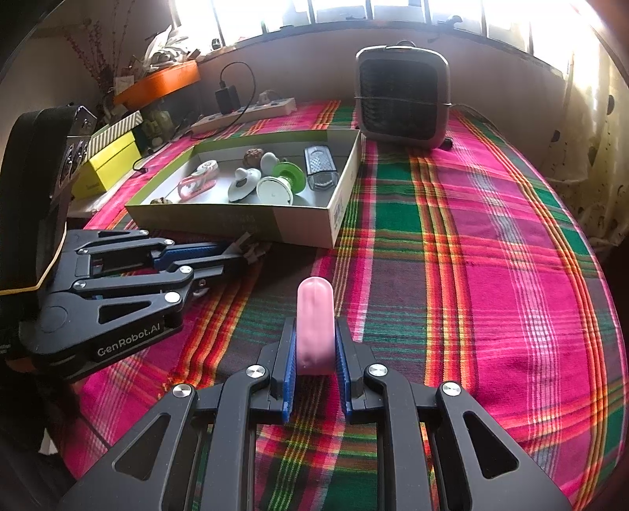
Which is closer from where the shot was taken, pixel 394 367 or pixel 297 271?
pixel 394 367

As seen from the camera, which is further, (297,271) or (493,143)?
(493,143)

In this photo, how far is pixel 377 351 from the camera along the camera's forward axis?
120mm

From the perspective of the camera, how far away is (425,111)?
21.3 cm

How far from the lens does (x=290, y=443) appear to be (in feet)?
0.306

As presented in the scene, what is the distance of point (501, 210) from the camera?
174 millimetres

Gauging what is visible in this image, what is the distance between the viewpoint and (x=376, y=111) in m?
0.244

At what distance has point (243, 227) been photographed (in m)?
0.177

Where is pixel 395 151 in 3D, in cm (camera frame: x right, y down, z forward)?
(10.1, -13.6, 26.0)

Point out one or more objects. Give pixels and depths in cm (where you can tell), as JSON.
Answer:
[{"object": "yellow box", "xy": [106, 165]}, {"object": "pink clip", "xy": [315, 326], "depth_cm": 10.8}, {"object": "orange tray", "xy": [157, 83], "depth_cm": 39.0}]

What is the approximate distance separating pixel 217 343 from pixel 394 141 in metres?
0.287

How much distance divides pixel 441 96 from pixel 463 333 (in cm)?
24.5

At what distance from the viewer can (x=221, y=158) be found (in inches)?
11.78

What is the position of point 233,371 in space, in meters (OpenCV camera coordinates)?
(-0.045, 0.061, 0.122)

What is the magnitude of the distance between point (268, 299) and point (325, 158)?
14.1 cm

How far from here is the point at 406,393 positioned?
6.6 cm

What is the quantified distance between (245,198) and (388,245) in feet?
0.472

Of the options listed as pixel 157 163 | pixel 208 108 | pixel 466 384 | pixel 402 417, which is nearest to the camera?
pixel 402 417
